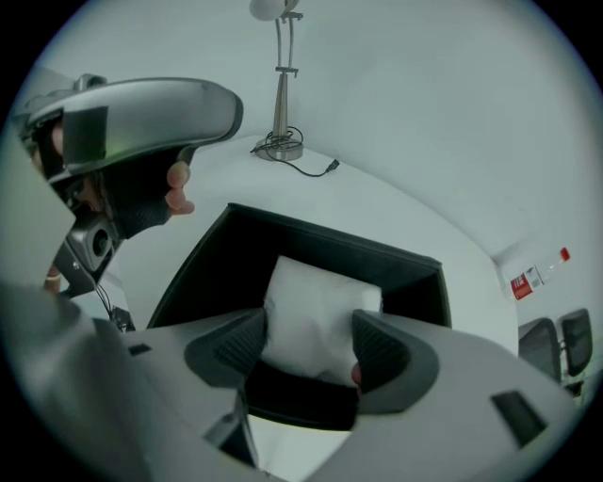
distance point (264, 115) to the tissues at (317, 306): 29.1 in
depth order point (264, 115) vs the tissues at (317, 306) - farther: Point (264, 115)
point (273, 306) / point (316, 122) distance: 21.7 in
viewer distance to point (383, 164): 14.4 in
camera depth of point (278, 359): 3.3 in
